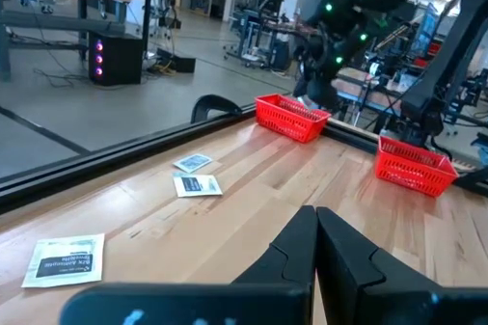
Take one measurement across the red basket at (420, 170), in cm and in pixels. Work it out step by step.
Physical size ≈ 14.2 cm
Edges: (377, 155), (452, 180)
Size in the image = √((452 - 377)² + (180 - 155)²) = 79 px
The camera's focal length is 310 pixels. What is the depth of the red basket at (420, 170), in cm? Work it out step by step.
Depth = focal length · physical size / size in the image = 310 · 14.2 / 79 = 55.7 cm
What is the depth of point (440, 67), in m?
0.635
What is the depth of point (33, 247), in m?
0.263
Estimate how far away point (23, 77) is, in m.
2.493
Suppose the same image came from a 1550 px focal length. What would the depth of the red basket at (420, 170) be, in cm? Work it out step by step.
Depth = focal length · physical size / size in the image = 1550 · 14.2 / 79 = 278.6 cm
